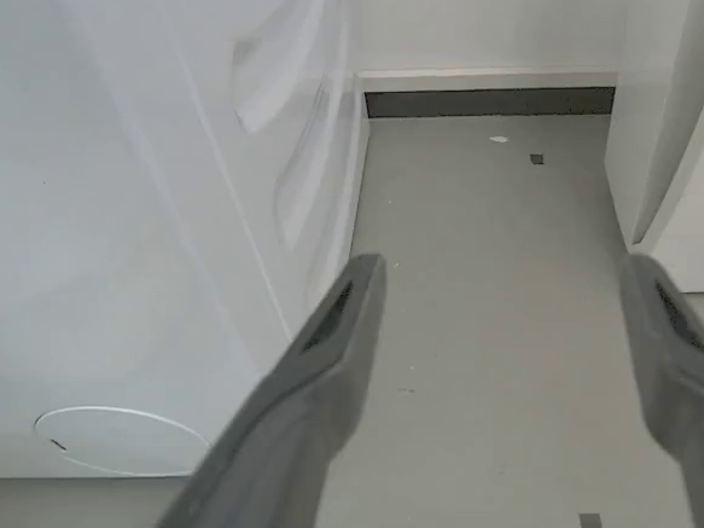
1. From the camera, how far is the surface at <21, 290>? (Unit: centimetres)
Looks like 33.1 cm.
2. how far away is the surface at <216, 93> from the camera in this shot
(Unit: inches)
12.5 in, roughly.
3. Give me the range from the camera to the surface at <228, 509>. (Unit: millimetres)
Roughly 70 mm.
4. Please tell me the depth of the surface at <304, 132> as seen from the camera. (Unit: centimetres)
Approximately 50.0 cm.
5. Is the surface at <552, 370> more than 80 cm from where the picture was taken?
nope
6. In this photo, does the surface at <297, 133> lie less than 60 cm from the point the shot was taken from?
yep
